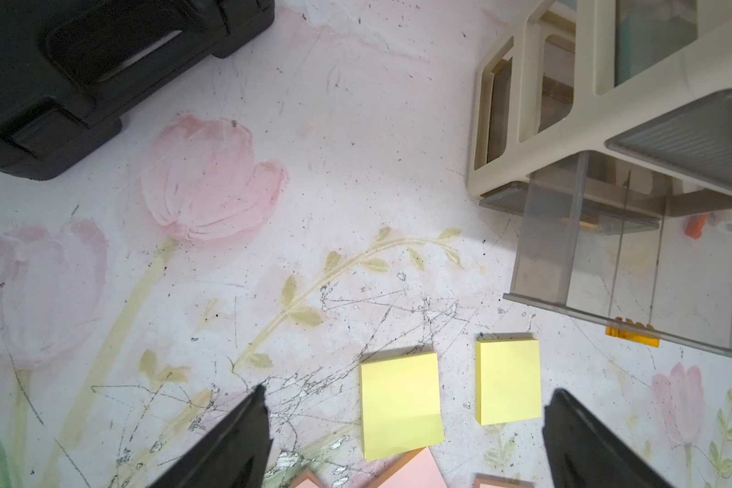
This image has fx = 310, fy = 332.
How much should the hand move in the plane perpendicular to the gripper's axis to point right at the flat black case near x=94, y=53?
23.1 centimetres left / 9.8 centimetres up.
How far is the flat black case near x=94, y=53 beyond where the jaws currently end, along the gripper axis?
19.7 centimetres.
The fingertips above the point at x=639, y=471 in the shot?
Yes.
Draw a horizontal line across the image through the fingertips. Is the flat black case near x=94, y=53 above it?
Yes.
